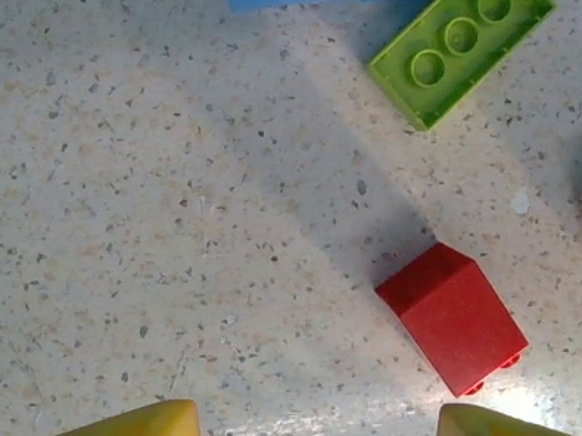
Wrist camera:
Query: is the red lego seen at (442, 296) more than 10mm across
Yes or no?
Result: Yes
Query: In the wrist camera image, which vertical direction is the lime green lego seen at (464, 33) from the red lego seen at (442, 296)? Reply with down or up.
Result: Up
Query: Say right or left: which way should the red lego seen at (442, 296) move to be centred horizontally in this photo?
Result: Left
